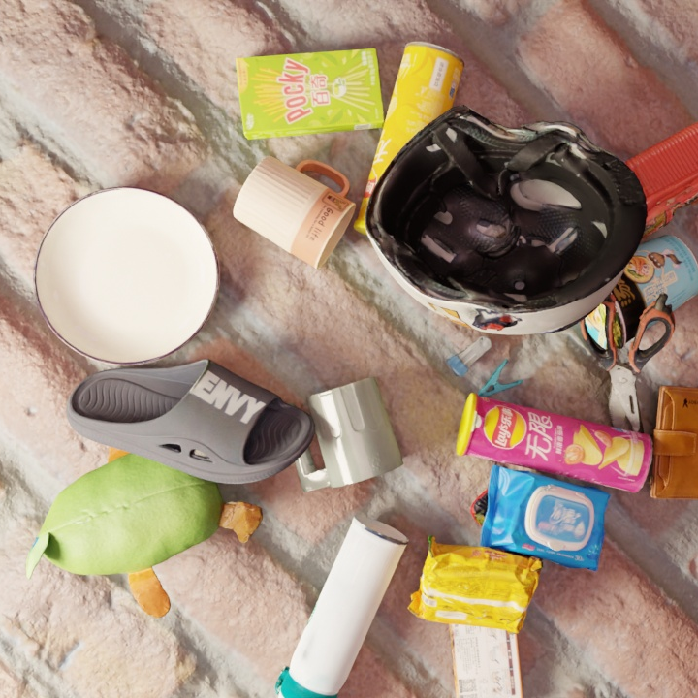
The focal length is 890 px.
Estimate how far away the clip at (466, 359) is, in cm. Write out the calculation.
Opposite edges: (451, 370), (491, 340)
Real size parallel to the image plane ≈ 5.6 cm
Apparent size = √((491 − 451)² + (370 − 340)²) = 50 px
Depth = focal length × real size / apparent size = 890 × 5.6 / 50 = 99.7 cm
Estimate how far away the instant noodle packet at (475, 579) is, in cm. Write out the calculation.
Opposite edges: (420, 576), (531, 599)
Real size parallel to the image plane ≈ 12.3 cm
Apparent size = √((531 − 420)² + (599 − 576)²) = 113 px
Depth = focal length × real size / apparent size = 890 × 12.3 / 113 = 96.9 cm
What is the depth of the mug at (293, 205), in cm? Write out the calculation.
Opposite edges: (249, 173), (345, 231)
Real size parallel to the image plane ≈ 12.3 cm
Apparent size = √((345 − 249)² + (231 − 173)²) = 112 px
Depth = focal length × real size / apparent size = 890 × 12.3 / 112 = 97.7 cm
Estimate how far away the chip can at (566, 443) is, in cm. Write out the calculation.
Opposite edges: (460, 421), (650, 465)
Real size parallel to the image plane ≈ 22.1 cm
Apparent size = √((650 − 460)² + (465 − 421)²) = 195 px
Depth = focal length × real size / apparent size = 890 × 22.1 / 195 = 100.9 cm
